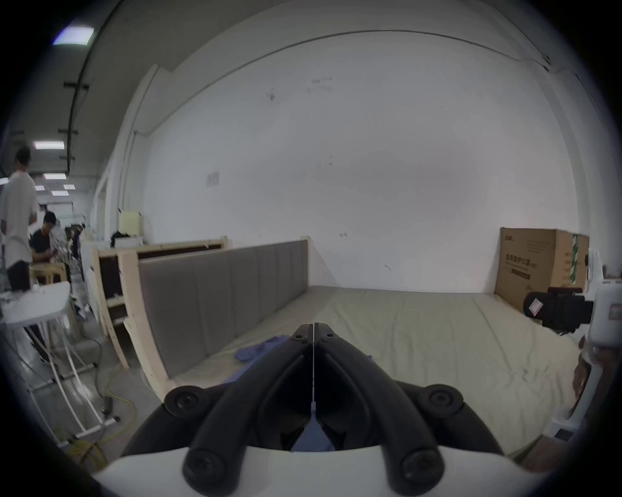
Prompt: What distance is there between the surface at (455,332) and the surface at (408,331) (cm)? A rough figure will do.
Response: 23 cm

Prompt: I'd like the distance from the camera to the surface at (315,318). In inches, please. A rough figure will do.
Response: 33 in

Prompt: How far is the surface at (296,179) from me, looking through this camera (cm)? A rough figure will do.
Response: 141 cm

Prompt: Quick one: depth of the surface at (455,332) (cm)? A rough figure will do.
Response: 58 cm

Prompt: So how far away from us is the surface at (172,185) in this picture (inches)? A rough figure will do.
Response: 80 in

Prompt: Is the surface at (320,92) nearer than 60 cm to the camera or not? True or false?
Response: false

